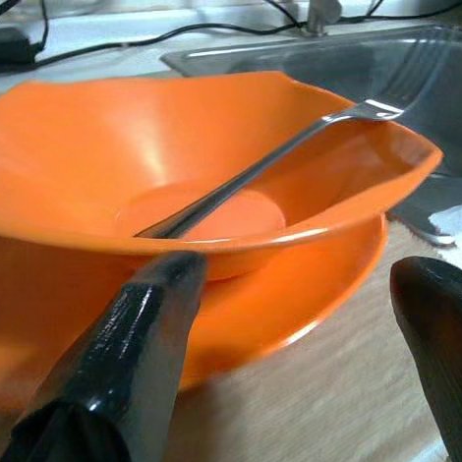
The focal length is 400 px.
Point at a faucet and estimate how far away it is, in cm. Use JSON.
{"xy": [319, 19], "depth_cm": 59.0}
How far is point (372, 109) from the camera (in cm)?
21.0
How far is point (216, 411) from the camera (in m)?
0.139
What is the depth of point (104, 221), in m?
0.211
